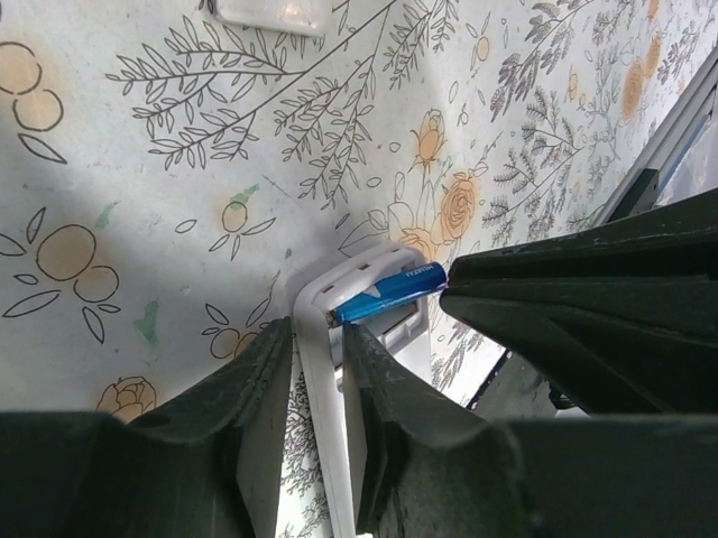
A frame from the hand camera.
Prompt: Is the distance from the camera to point column 513, row 298 smaller than the distance from the camera to point column 278, row 370?
Response: No

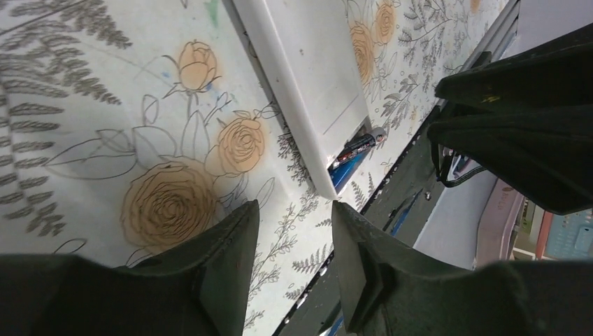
Prompt: Is the distance from the camera to point column 32, row 147 smaller than the distance from the camera to point column 173, row 220?
Response: Yes

